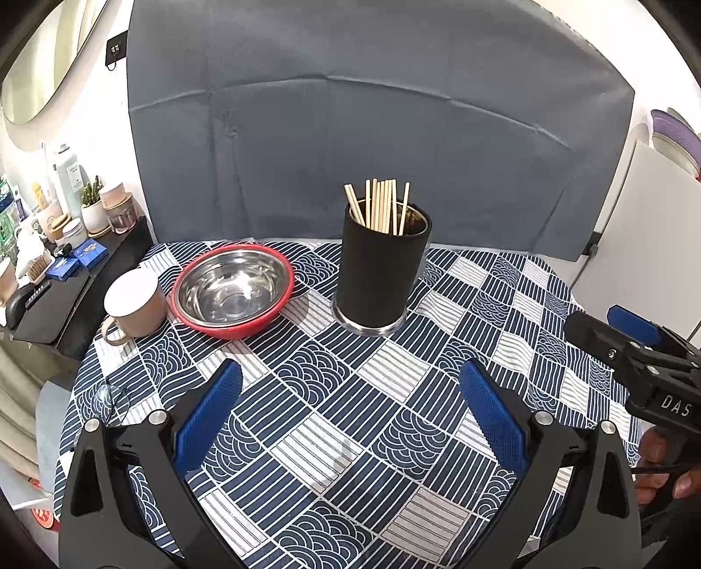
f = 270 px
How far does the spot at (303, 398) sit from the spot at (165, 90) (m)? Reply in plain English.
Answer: The estimated distance from the spot at (303, 398) to the spot at (165, 90) is 0.542m.
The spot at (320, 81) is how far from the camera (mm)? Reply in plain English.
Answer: Seen from the camera, the spot at (320, 81) lies at a depth of 332mm.
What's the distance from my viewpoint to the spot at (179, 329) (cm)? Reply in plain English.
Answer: Looking through the camera, the spot at (179, 329) is about 34.0cm away.
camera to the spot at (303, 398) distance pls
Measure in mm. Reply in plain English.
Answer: Along the camera's viewing axis, the spot at (303, 398) is 301mm out.
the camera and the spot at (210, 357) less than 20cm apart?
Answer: no
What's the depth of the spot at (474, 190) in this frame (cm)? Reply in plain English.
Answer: From where the picture was taken, the spot at (474, 190) is about 48.3cm away.
